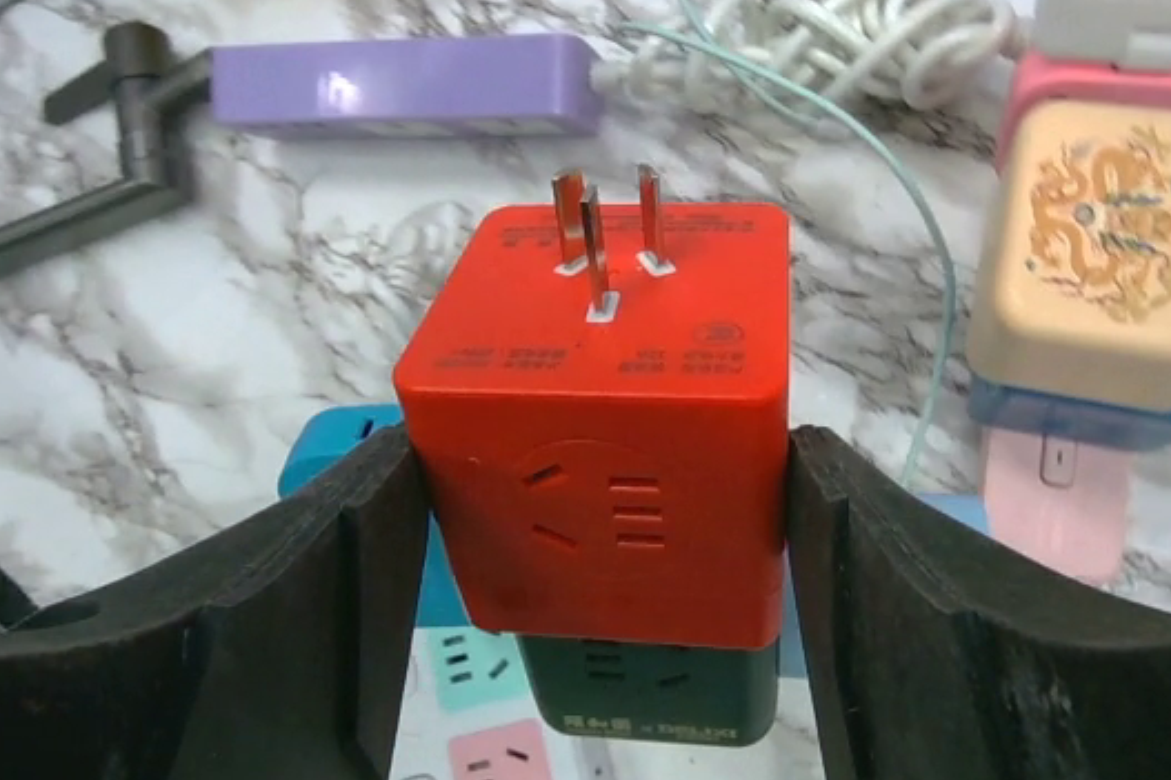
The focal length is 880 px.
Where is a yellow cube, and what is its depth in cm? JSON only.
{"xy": [1136, 258], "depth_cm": 18.2}
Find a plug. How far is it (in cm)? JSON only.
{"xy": [592, 372], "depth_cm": 12.8}
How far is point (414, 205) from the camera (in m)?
0.381
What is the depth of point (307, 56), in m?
0.344
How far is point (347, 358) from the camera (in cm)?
37.1
